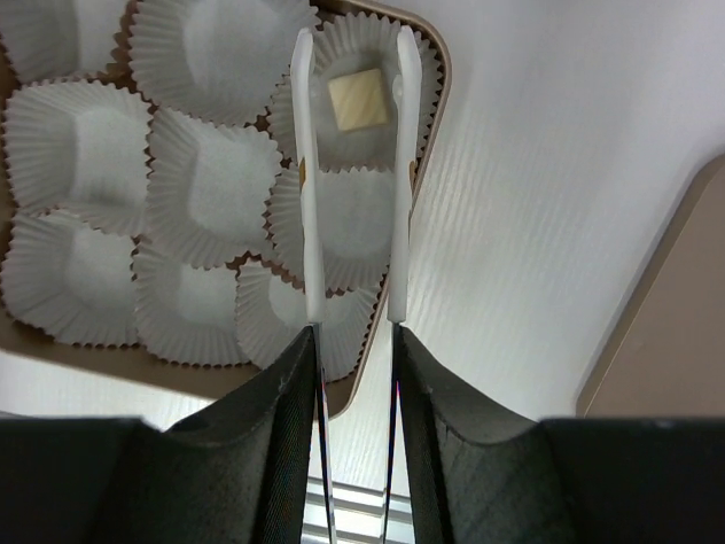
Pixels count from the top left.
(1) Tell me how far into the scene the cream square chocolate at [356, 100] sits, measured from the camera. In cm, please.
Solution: Around 20.5 cm.
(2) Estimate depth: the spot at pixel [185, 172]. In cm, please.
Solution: Around 22.6 cm.
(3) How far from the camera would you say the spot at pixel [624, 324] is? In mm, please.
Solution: Around 259 mm.
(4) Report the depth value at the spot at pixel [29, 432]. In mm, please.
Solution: Around 34 mm.
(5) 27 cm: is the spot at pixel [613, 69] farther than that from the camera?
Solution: No.
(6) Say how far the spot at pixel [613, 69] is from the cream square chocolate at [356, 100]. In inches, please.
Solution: Around 4.9 in.
